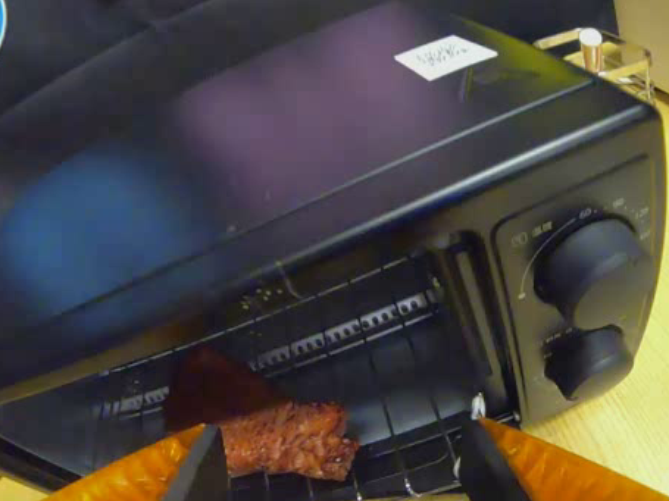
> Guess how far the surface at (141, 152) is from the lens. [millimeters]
about 228 millimeters
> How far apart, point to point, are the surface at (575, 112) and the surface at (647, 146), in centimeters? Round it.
about 2 centimeters
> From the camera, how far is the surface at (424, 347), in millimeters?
about 268 millimeters
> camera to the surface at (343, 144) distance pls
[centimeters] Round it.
about 14 centimeters
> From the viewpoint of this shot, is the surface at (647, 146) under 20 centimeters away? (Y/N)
Y
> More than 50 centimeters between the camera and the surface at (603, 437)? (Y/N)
N
